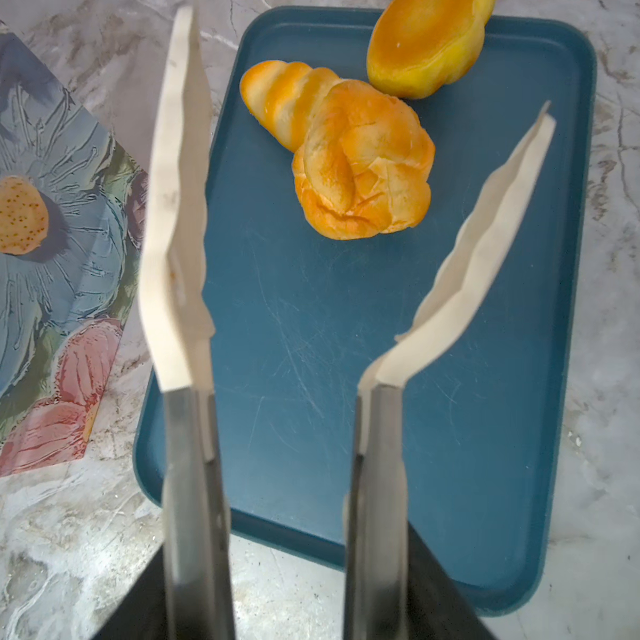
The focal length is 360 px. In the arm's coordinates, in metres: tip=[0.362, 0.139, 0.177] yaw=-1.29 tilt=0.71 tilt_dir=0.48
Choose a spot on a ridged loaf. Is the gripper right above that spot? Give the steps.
Ridged loaf: pixel (282, 100)
Spot straight below the gripper: (328, 450)
Gap right in the image ≈ -0.022 m
Gap up in the image ≈ 0.227 m
Image right, in the arm's axes = (cos(yaw), sin(yaw)) = (cos(-1.29), sin(-1.29)) = (0.277, -0.961)
Image up, in the arm's axes = (-sin(yaw), cos(yaw)) = (0.961, 0.277)
Move = gap right × image right + gap up × image up = -0.022 × (0.277, -0.961) + 0.227 × (0.961, 0.277) = (0.212, 0.084) m
New position = tip + move = (0.362, 0.139) + (0.212, 0.084) = (0.574, 0.223) m
Distance to move = √(0.212² + 0.084²) = 0.228 m
Lined up (within 0.02 m)? 0.228 ≥ 0.02, so no
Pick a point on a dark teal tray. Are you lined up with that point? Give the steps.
Dark teal tray: pixel (287, 332)
Spot straight below the gripper: (328, 450)
Gap right in the image ≈ -0.026 m
Gap up in the image ≈ 0.076 m
Image right, in the arm's axes = (cos(yaw), sin(yaw)) = (cos(-1.29), sin(-1.29)) = (0.277, -0.961)
Image up, in the arm's axes = (-sin(yaw), cos(yaw)) = (0.961, 0.277)
Move = gap right × image right + gap up × image up = -0.026 × (0.277, -0.961) + 0.076 × (0.961, 0.277) = (0.066, 0.046) m
New position = tip + move = (0.362, 0.139) + (0.066, 0.046) = (0.428, 0.185) m
Distance to move = √(0.066² + 0.046²) = 0.080 m
Lined up (within 0.02 m)? 0.080 ≥ 0.02, so no
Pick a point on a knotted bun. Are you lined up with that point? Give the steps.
Knotted bun: pixel (365, 160)
Spot straight below the gripper: (328, 450)
Gap right in the image ≈ 0.032 m
Gap up in the image ≈ 0.160 m
Image right, in the arm's axes = (cos(yaw), sin(yaw)) = (cos(-1.29), sin(-1.29)) = (0.277, -0.961)
Image up, in the arm's axes = (-sin(yaw), cos(yaw)) = (0.961, 0.277)
Move = gap right × image right + gap up × image up = 0.032 × (0.277, -0.961) + 0.160 × (0.961, 0.277) = (0.163, 0.014) m
New position = tip + move = (0.362, 0.139) + (0.163, 0.014) = (0.525, 0.153) m
Distance to move = √(0.163² + 0.014²) = 0.164 m
Lined up (within 0.02 m)? 0.164 ≥ 0.02, so no
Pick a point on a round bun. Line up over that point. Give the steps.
Round bun: pixel (426, 44)
Spot straight below the gripper: (328, 450)
Gap right in the image ≈ 0.075 m
Gap up in the image ≈ 0.242 m
Image right, in the arm's axes = (cos(yaw), sin(yaw)) = (cos(-1.29), sin(-1.29)) = (0.277, -0.961)
Image up, in the arm's axes = (-sin(yaw), cos(yaw)) = (0.961, 0.277)
Move = gap right × image right + gap up × image up = 0.075 × (0.277, -0.961) + 0.242 × (0.961, 0.277) = (0.253, -0.005) m
New position = tip + move = (0.362, 0.139) + (0.253, -0.005) = (0.615, 0.134) m
Distance to move = √(0.253² + (-0.005)²) = 0.253 m
Lined up before the move (within 0.02 m)? 0.253 ≥ 0.02, so no
